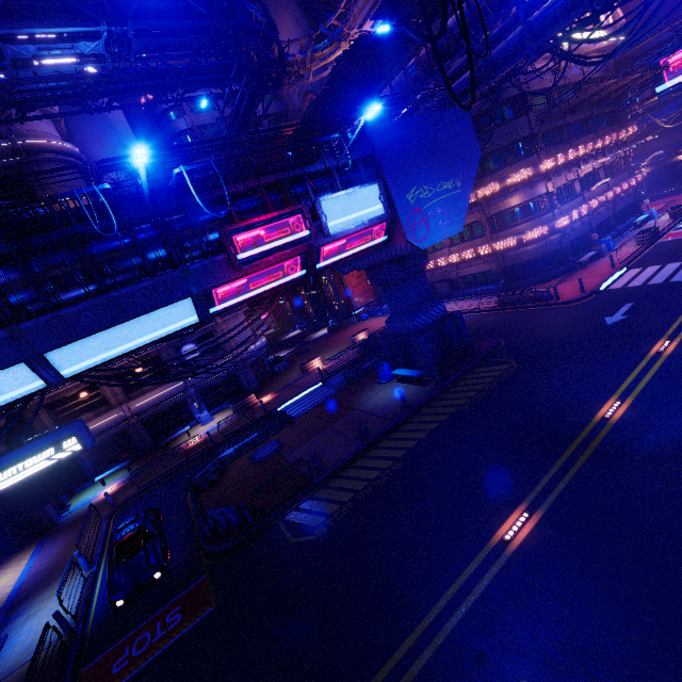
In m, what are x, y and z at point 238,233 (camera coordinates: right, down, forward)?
(-3.76, -3.92, 12.47)

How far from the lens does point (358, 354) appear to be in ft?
104

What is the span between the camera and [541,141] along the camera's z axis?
91.4 ft

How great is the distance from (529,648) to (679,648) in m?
2.51

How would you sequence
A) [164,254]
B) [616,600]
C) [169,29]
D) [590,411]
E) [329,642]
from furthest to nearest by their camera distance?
[169,29]
[590,411]
[164,254]
[329,642]
[616,600]

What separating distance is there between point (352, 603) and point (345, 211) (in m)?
13.9

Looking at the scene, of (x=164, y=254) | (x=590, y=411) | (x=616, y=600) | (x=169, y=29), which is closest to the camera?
(x=616, y=600)

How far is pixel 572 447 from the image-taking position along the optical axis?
11.5m

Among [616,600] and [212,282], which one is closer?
[616,600]

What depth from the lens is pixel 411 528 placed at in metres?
11.0

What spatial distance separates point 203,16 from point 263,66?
6.37 metres

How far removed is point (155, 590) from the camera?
13.1 meters

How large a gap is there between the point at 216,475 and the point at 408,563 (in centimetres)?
1302

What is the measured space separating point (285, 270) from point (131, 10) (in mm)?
13373

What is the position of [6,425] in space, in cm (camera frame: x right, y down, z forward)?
(-1058, 268, 1080)

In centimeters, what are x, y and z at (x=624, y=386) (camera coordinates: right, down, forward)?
(1103, 176, 1325)

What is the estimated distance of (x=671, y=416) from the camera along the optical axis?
11016mm

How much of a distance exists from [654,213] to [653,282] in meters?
20.7

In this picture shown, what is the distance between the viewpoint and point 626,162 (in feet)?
115

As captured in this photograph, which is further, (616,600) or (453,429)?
(453,429)

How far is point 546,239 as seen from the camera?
93.8ft

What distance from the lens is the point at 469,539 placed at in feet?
32.1

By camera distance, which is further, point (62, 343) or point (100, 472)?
point (100, 472)
